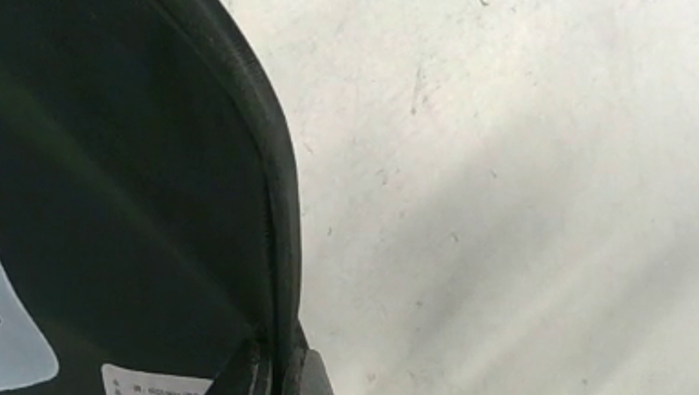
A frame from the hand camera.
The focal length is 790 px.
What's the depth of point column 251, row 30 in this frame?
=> approximately 13.5 in
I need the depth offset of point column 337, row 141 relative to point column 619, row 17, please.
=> approximately -3.0 in
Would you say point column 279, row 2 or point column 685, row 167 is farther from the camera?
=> point column 685, row 167
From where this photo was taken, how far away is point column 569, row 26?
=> approximately 16.8 in
